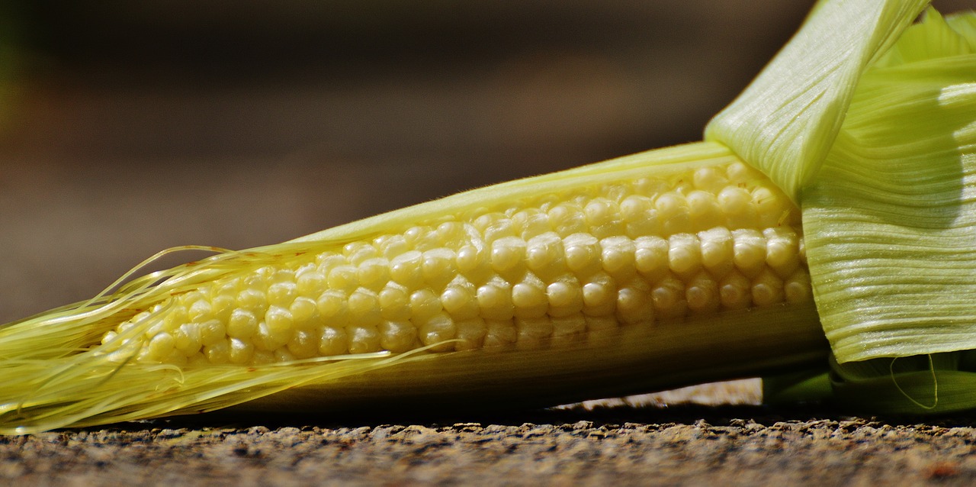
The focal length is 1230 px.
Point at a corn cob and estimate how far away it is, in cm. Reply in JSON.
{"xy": [497, 274], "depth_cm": 19.2}
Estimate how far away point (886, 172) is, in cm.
19.3
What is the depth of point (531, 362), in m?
0.19
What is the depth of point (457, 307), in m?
0.19
